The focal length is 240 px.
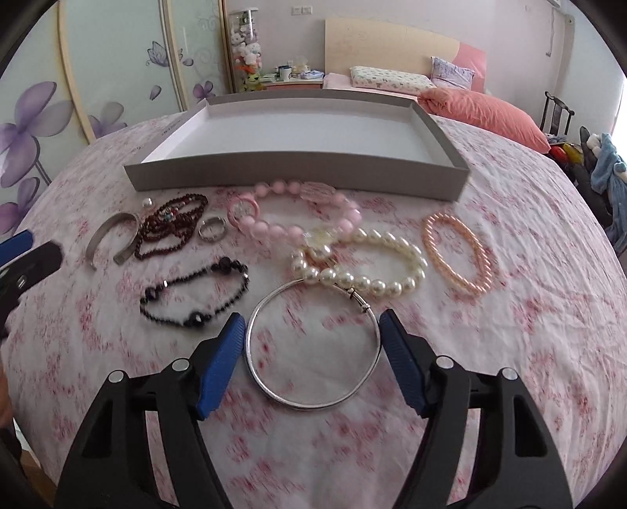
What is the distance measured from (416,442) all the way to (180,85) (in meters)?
1.82

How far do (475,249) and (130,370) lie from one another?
0.24 m

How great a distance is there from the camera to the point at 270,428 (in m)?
0.09

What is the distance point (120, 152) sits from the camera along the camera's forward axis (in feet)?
0.96

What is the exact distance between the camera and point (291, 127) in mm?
271

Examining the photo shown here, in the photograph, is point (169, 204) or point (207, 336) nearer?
point (207, 336)

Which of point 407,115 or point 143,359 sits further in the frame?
point 407,115

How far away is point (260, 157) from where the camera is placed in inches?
6.86

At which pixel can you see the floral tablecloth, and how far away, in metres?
[510,352], 0.101 metres

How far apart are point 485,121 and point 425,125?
1.00 metres

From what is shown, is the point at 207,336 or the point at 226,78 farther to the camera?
the point at 226,78

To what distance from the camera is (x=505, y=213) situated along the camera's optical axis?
0.579 ft

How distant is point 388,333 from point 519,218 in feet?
0.65

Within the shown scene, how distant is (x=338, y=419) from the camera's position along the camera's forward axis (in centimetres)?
9.2

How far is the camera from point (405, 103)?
295 mm

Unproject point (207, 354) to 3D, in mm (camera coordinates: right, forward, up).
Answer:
(-39, 78, -37)

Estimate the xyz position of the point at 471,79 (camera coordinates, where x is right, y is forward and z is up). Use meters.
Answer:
(1.425, 1.385, 1.578)

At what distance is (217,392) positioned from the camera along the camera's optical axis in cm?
7.0

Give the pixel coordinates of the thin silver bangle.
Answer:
(314,349)
